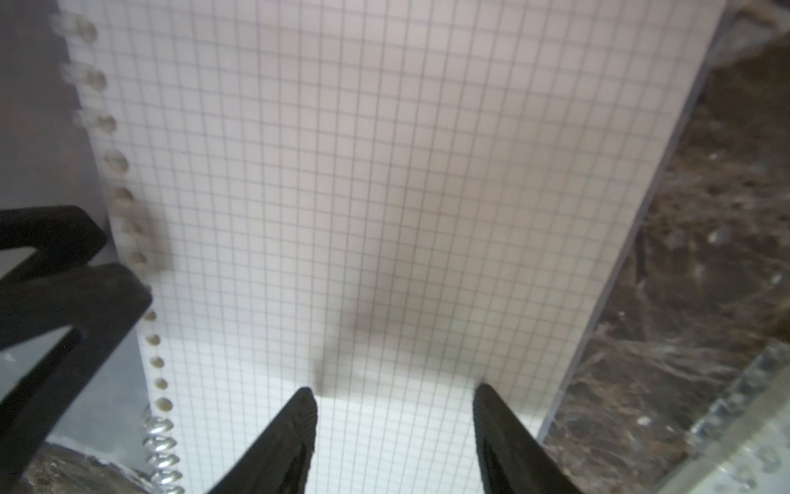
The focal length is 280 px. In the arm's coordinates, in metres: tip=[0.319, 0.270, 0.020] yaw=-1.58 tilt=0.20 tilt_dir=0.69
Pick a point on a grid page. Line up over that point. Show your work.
Grid page: at (377, 172)
Where the gripper would land: (396, 388)
Offset right in the picture ≈ -0.006 m
Offset up in the picture ≈ 0.071 m
Picture right, in the arm's axes = (cos(yaw), sin(yaw)) = (cos(-1.58), sin(-1.58)) = (-0.009, -1.000)
Picture up, in the arm's axes = (-sin(yaw), cos(yaw)) = (1.000, -0.009)
Move = offset right × picture right + offset up × picture up = -0.006 × (-0.009, -1.000) + 0.071 × (1.000, -0.009) = (0.071, 0.005) m
Goal = tip + move = (0.319, 0.270) + (0.071, 0.005) = (0.390, 0.275) m
Length of the move = √(0.071² + 0.005²) = 0.071 m
Already lined up (within 0.02 m)? 0.071 ≥ 0.02, so no
